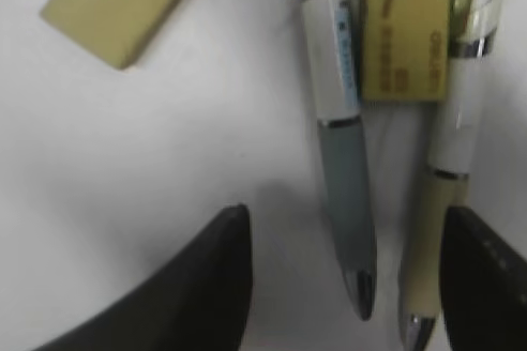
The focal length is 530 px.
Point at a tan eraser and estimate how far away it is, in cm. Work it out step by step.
Pixel: (404, 31)
Endpoints: (361, 35), (448, 35)
Span in the image = 448 - 361 = 87 px
Real span ≈ 2.3 cm
Depth = focal length · real span / span in the image = 530 · 2.3 / 87 = 14.0 cm
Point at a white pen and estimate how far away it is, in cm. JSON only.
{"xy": [460, 124], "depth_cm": 14.4}
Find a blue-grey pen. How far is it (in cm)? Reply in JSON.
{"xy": [334, 103], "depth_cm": 13.7}
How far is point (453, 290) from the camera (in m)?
0.109
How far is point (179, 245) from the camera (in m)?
0.146
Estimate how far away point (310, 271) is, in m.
0.151
